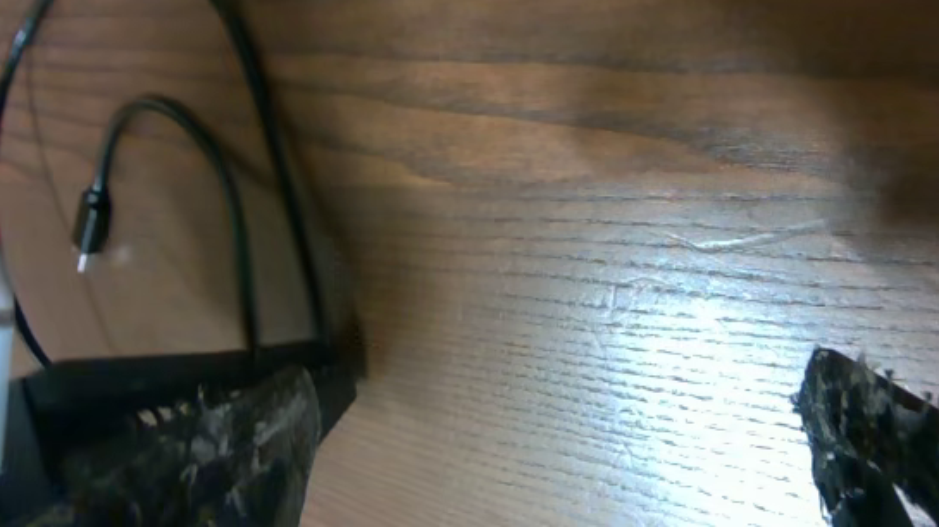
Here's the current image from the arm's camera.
Robot self-check: advance 11 in in gripper direction; still short of the black plug? (yes/no)
No.
From the jaws, how far left or right is the black plug?
Left 8.4 in.
